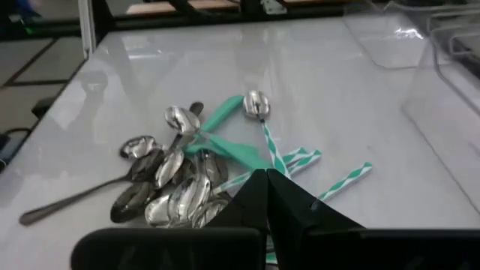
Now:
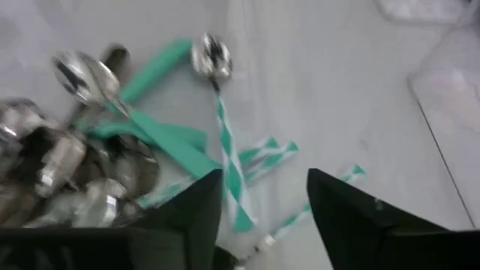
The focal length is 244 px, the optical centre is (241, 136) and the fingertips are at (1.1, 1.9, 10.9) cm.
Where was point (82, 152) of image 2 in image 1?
[180, 161]
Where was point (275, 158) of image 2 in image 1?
[306, 160]
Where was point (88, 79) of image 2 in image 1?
[185, 120]
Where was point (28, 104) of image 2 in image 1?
[150, 137]
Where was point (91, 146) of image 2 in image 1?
[186, 158]
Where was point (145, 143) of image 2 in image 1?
[218, 154]
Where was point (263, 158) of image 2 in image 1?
[298, 160]
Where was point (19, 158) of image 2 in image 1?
[143, 168]
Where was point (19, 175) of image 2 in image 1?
[145, 178]
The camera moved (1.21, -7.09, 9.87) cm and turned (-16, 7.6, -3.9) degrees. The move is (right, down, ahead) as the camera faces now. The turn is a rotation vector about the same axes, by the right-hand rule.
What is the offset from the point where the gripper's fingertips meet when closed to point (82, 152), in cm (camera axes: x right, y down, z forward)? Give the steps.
Same point in image 1: (180, 161)
Lens distortion: small
Corrected for the turn = (180, 161) rotated by (16, -7.6, 3.9) degrees = (144, 86)
Shift in y = 86 - 152 = -66 px
Pixels from centre = 86 - 136 = -50 px
Depth = (focal length × move down - pixels from centre × move ahead) / shift = (244 × (-7.09) - (-50) × 9.87) / (-66) = (-1729.96 - (-493.5)) / (-66) = -1236.46 / (-66) = 18.7 cm
Right of the camera ≈ -12.3 cm
Down from the camera ≈ 1.3 cm
Offset = (right, down, depth) - fingertips = (-12.3, 1.3, 18.7) - (1.1, 1.9, 10.9) = (-13.4, -0.6, 7.8) cm
Between the fingers? no
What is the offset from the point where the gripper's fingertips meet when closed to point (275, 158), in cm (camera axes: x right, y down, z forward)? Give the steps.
Same point in image 1: (306, 160)
Lens distortion: small
Corrected for the turn = (306, 160) rotated by (16, -7.6, 3.9) degrees = (273, 95)
Shift in y = 95 - 158 = -63 px
Pixels from centre = 95 - 136 = -41 px
Depth = (focal length × move down - pixels from centre × move ahead) / shift = (244 × (-7.09) - (-41) × 9.87) / (-63) = (-1729.96 - (-404.67)) / (-63) = -1325.29 / (-63) = 21.0 cm
Right of the camera = (x - centre x) × depth / focal length = (275 - 241) × 21.0 / 244 = 2.9 cm
Down from the camera = (y - centre y) × depth / focal length = (158 - 136) × 21.0 / 244 = 1.9 cm
Offset = (right, down, depth) - fingertips = (2.9, 1.9, 21.0) - (1.1, 1.9, 10.9) = (1.8, 0.0, 10.1) cm
Between the fingers? no
